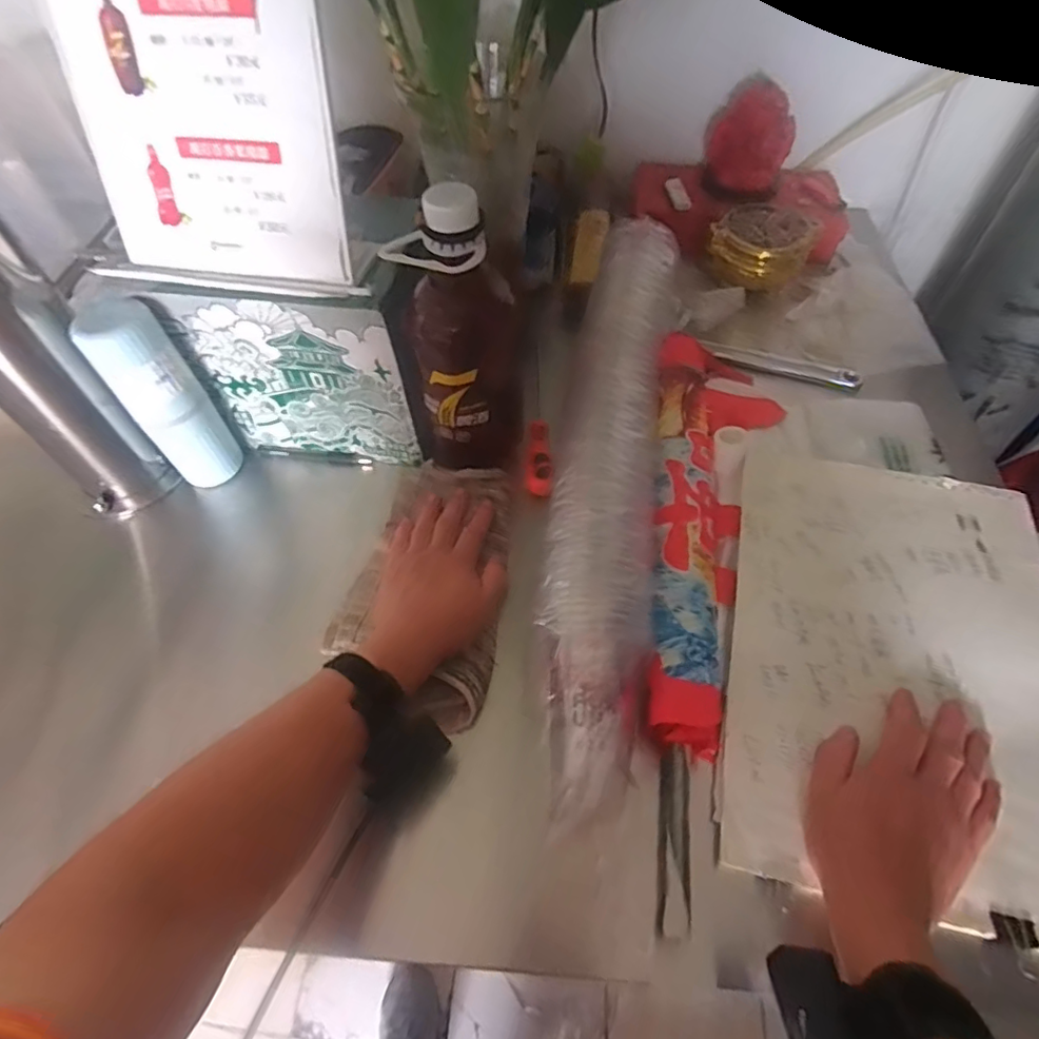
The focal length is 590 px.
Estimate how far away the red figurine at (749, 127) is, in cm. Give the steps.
Opposite edges: (753, 75), (753, 195)
Actual span ≈ 16.5 cm
Span in the image = 195 − 75 = 120 px
Depth = focal length × actual span ÷ span in the image = 590 × 16.5 ÷ 120 = 81.1 cm
